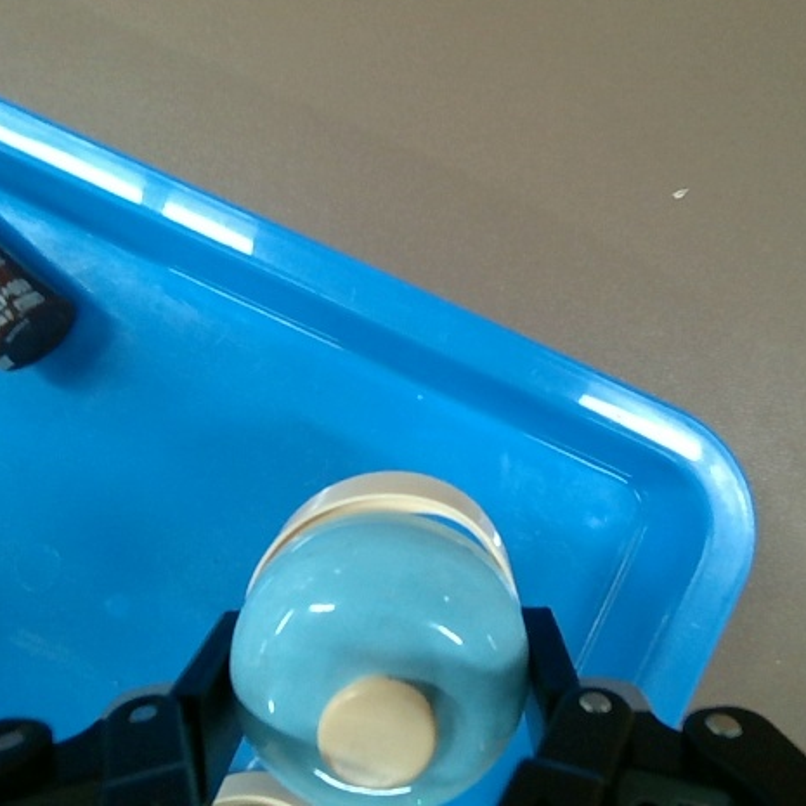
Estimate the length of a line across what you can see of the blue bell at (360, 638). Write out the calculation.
Real size ≈ 5.4 cm
Edge pixels: (233, 638), (527, 638)
Size in pixels = 527 - 233 = 294 px
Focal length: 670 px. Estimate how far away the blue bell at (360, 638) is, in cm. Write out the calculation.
Depth = focal length * real size / size in pixels = 670 * 5.4 / 294 = 12.3 cm
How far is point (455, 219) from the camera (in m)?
0.218
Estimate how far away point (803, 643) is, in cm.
21.3
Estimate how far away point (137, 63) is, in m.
0.223
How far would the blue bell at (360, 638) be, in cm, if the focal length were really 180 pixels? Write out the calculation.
Depth = focal length * real size / size in pixels = 180 * 5.4 / 294 = 3.3 cm
